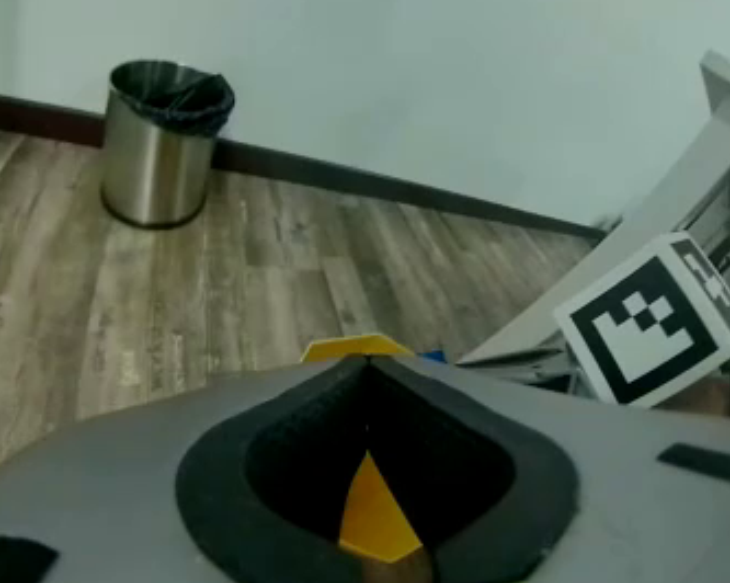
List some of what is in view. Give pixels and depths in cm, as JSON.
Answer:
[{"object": "black liner", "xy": [180, 99], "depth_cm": 57.2}]

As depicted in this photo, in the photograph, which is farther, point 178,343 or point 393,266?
point 393,266

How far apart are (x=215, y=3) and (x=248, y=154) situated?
1.351ft

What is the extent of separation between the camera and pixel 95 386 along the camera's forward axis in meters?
0.447

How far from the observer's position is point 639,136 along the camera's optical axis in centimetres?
142.9

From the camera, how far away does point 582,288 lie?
1.260 feet

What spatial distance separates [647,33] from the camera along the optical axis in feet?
2.794

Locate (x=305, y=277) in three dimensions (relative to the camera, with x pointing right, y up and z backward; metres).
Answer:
(-0.141, 0.031, -0.792)

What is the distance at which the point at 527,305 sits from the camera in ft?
4.007

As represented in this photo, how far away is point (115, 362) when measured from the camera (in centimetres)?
48.1

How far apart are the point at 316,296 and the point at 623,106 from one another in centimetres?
165.5

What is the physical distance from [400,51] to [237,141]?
514mm

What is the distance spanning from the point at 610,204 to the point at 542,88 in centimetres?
143.8

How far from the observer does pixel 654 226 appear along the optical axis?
0.303m

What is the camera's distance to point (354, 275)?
2.883 feet

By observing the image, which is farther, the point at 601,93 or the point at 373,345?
the point at 601,93

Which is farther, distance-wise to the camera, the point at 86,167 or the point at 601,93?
the point at 601,93

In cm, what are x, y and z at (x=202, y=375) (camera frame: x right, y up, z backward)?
(-27.2, -15.4, -55.2)
